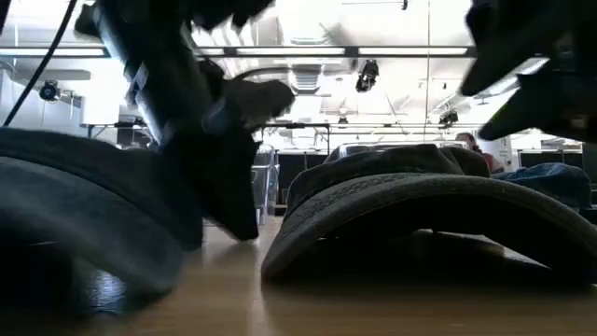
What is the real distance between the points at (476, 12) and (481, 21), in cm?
0.9
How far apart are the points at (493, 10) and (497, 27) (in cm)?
7.4
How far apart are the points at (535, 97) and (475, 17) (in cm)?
9.3
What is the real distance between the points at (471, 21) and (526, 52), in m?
0.105
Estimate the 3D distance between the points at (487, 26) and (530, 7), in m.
0.075
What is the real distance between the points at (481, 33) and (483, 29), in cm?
0.4
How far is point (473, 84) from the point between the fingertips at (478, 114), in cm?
2.3
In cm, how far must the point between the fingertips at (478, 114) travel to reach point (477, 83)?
2.3
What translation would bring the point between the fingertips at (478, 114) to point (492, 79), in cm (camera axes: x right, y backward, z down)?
-0.1, 1.6, -1.7
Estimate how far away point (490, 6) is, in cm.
23.9
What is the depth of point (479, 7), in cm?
24.1
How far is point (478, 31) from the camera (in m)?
0.259
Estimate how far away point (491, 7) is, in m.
0.239
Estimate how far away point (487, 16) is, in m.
0.245
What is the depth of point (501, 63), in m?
0.172
